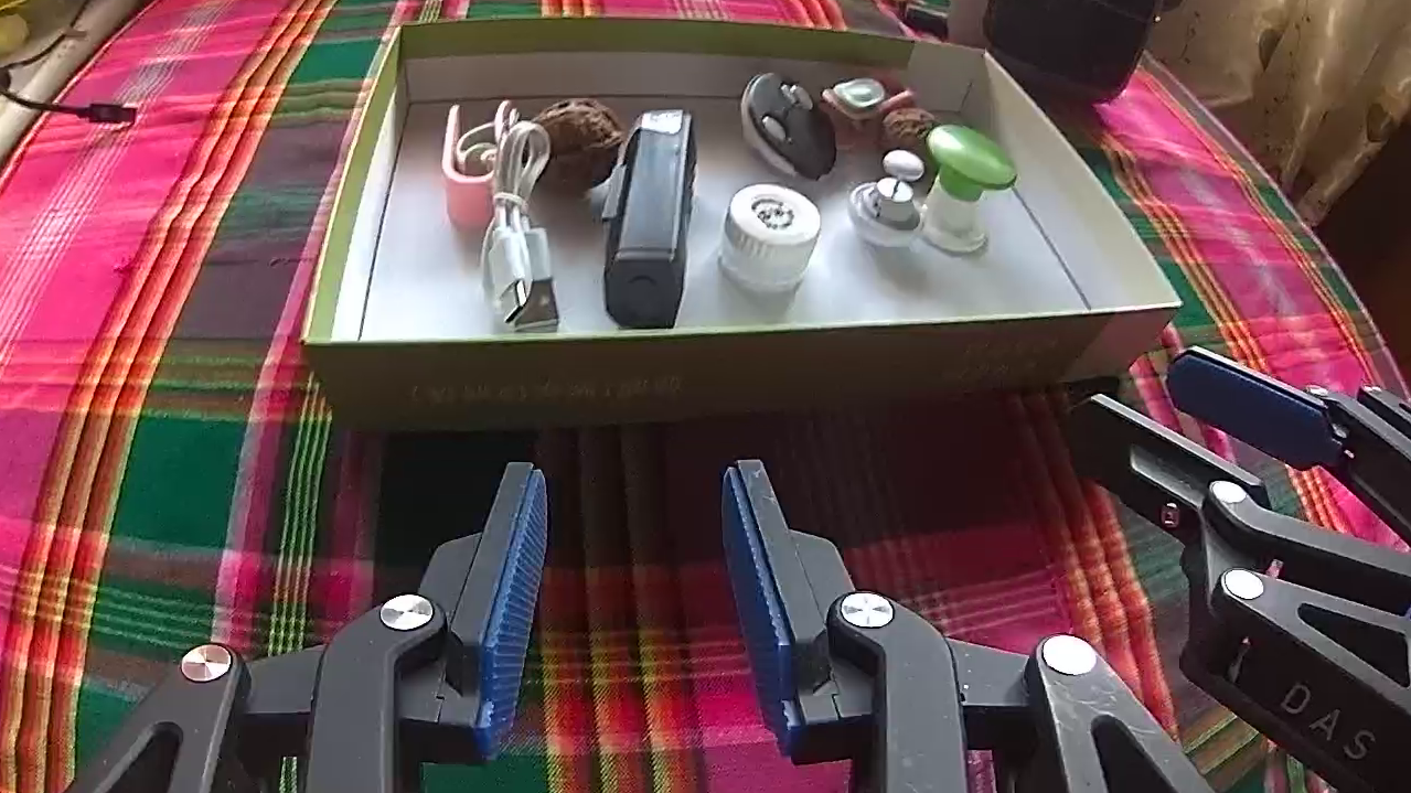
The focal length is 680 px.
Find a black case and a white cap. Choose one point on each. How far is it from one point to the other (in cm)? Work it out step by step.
Black case: at (650, 223), depth ≈ 17.1 cm
White cap: at (771, 234), depth ≈ 18.5 cm
Offset in the image plane ≈ 3.4 cm
Depth offset = 18.5 - 17.1 = 1.4 cm
Total distance = √(offset in the image plane² + depth offset²) = √(3.4² + 1.4²) = 3.7 cm
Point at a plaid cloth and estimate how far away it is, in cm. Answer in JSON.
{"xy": [82, 333], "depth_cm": 16.6}
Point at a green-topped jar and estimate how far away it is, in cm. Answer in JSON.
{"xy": [964, 184], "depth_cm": 20.3}
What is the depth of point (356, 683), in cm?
6.3
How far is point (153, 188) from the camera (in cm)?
21.2
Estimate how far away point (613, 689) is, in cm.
12.5
